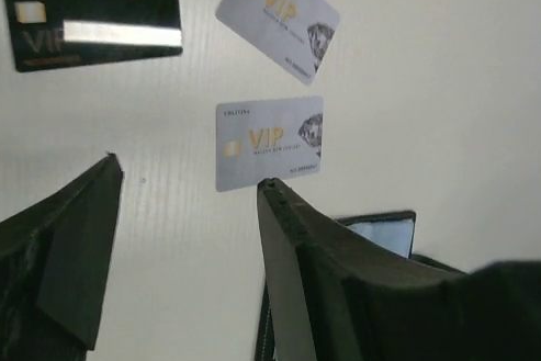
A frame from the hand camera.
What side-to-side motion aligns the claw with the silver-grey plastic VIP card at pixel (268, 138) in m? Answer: 0.045 right
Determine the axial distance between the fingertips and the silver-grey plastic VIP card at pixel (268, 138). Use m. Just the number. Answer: 0.092
